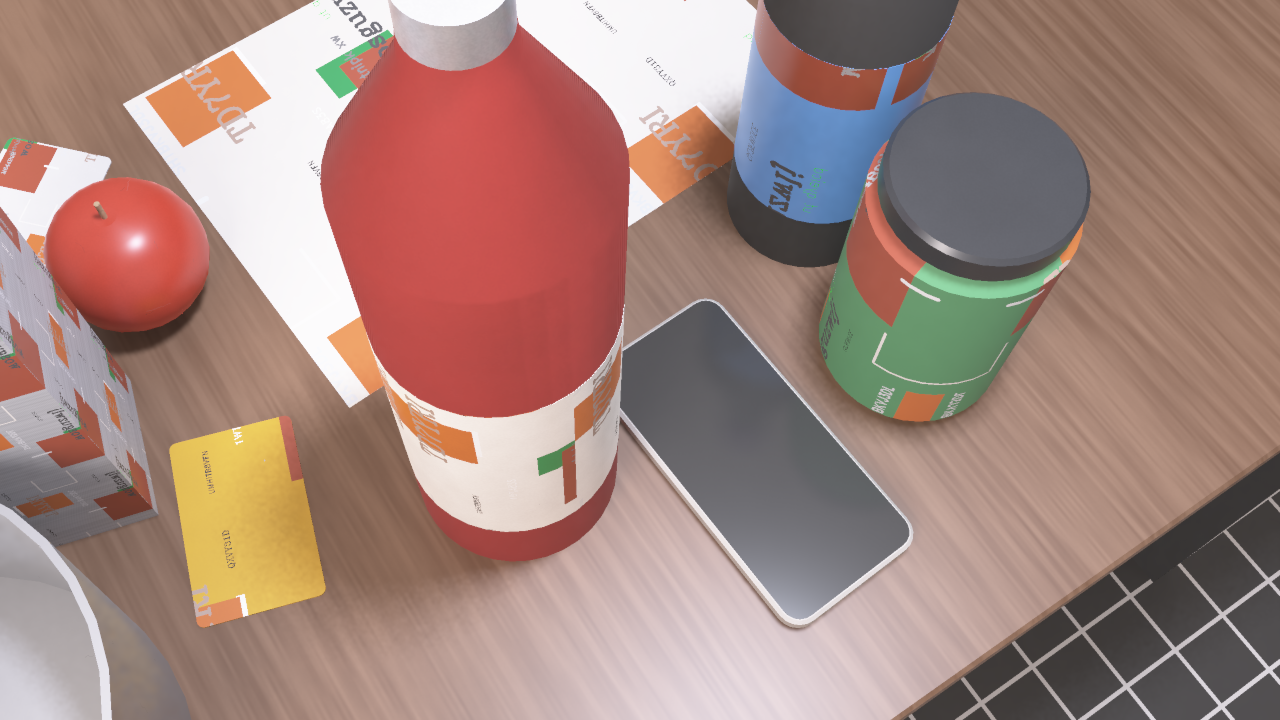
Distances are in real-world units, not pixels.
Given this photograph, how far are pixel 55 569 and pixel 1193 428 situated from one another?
492 mm

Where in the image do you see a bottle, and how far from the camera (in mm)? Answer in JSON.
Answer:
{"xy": [488, 270], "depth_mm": 350}

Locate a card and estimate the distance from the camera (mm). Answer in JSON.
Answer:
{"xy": [245, 521], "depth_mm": 568}

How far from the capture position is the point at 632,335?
61.4 centimetres

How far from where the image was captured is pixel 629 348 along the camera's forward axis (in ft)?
1.975

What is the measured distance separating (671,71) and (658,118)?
1.21 inches

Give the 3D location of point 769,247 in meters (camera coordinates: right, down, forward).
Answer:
(0.062, -0.054, 0.627)

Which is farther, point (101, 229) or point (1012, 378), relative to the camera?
point (1012, 378)

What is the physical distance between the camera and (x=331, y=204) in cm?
36.3

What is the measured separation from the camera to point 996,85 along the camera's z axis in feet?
2.248

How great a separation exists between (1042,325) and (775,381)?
135 millimetres

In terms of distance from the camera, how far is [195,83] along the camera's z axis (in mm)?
669

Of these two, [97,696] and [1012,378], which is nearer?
[97,696]

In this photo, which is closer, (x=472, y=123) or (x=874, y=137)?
(x=472, y=123)

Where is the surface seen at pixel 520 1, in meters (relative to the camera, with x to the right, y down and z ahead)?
(-0.064, -0.191, 0.699)

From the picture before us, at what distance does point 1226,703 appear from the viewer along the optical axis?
3.790 ft

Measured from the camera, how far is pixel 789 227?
60.5 centimetres

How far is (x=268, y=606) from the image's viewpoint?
1.810 ft

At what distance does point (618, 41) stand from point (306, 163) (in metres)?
0.173
